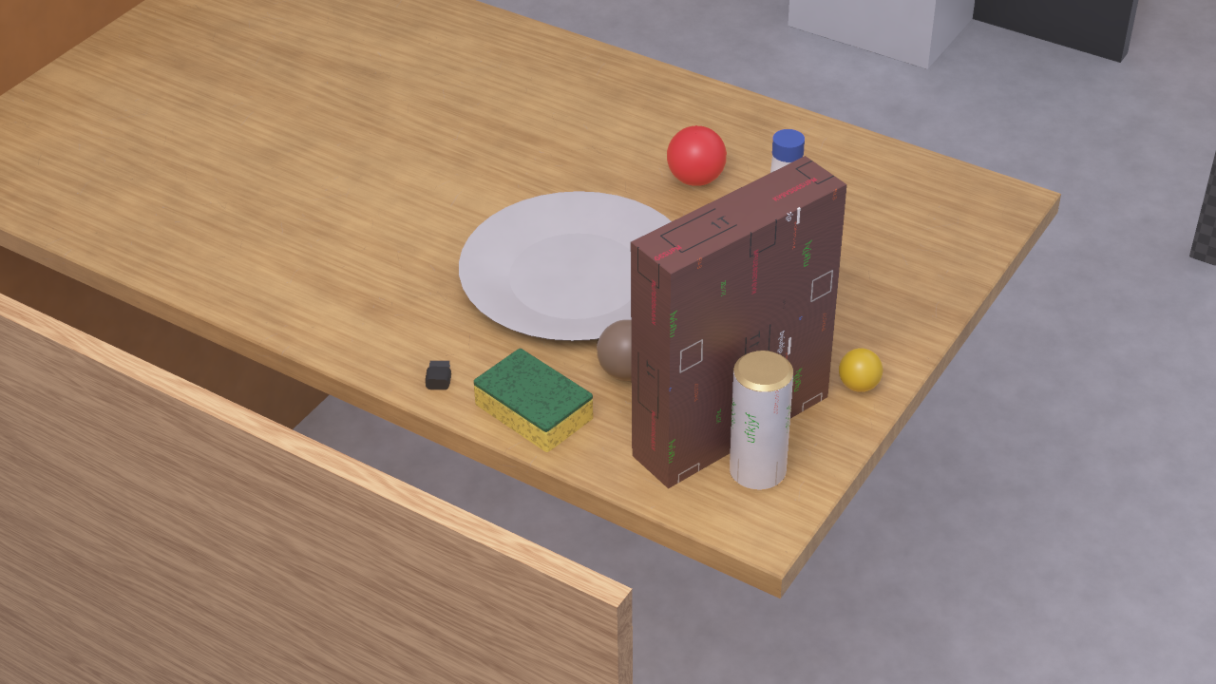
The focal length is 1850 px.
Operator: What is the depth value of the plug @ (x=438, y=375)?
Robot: 1.82 m from the camera.
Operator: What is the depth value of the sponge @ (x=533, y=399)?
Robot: 1.77 m from the camera.
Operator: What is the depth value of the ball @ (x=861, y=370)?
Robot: 1.79 m from the camera.
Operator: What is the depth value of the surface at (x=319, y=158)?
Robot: 2.12 m from the camera.
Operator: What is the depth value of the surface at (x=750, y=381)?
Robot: 1.63 m from the camera.
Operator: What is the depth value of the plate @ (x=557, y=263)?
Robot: 1.97 m from the camera.
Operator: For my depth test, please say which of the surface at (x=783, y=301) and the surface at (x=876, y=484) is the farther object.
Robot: I think the surface at (x=876, y=484).
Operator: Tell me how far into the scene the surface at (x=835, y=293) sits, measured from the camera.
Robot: About 1.72 m from the camera.
